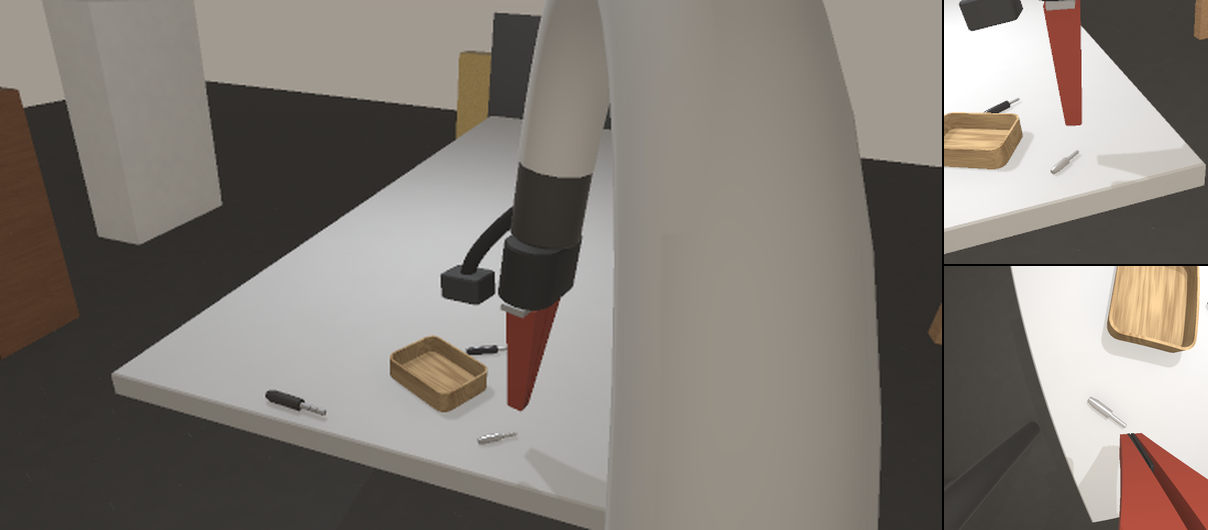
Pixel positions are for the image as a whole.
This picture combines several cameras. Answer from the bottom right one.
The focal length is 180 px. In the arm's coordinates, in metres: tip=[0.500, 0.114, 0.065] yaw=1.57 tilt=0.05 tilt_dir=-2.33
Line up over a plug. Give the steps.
Plug: at (1105, 410)
Where the gripper would land: (1121, 425)
Offset right in the picture ≈ -0.015 m
Offset up in the picture ≈ 0.015 m
Picture right, in the arm's axes = (cos(yaw), sin(yaw)) = (cos(1.57), sin(1.57)) = (0.001, 1.000)
Picture up, in the arm's axes = (-sin(yaw), cos(yaw)) = (-1.000, 0.001)
Move = offset right · picture right + offset up · picture up = -0.015 · (0.001, 1.000) + 0.015 · (-1.000, 0.001) = (-0.015, -0.015) m
Target = tip + move = (0.500, 0.114) + (-0.015, -0.015) = (0.485, 0.099) m
Distance to move = √((-0.015)² + (-0.015)²) = 0.021 m
Lined up to begin with (within 0.02 m)? 0.021 ≥ 0.02, so no
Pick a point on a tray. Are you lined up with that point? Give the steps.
Tray: at (1155, 307)
Where the gripper would land: (1121, 425)
Offset right in the picture ≈ 0.034 m
Offset up in the picture ≈ 0.106 m
Picture right, in the arm's axes = (cos(yaw), sin(yaw)) = (cos(1.57), sin(1.57)) = (0.001, 1.000)
Picture up, in the arm's axes = (-sin(yaw), cos(yaw)) = (-1.000, 0.001)
Move = offset right · picture right + offset up · picture up = 0.034 · (0.001, 1.000) + 0.106 · (-1.000, 0.001) = (-0.106, 0.034) m
Target = tip + move = (0.500, 0.114) + (-0.106, 0.034) = (0.394, 0.148) m
Distance to move = √((-0.106)² + 0.034²) = 0.111 m
Lined up (within 0.02 m)? 0.111 ≥ 0.02, so no
